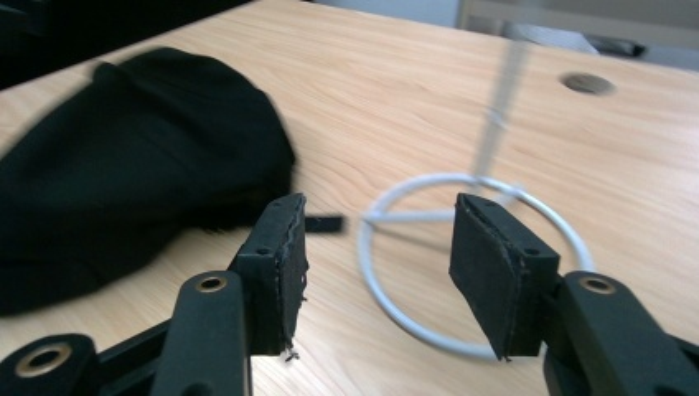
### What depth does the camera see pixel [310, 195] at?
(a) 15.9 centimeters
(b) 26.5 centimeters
(b)

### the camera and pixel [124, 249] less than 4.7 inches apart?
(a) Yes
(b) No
(b)

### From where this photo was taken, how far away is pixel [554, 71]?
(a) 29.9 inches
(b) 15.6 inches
(b)

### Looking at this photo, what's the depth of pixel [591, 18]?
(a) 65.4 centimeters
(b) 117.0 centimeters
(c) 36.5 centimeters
(b)

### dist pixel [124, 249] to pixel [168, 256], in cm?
2.5 centimeters

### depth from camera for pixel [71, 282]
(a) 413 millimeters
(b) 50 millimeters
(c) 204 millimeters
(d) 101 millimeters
(c)

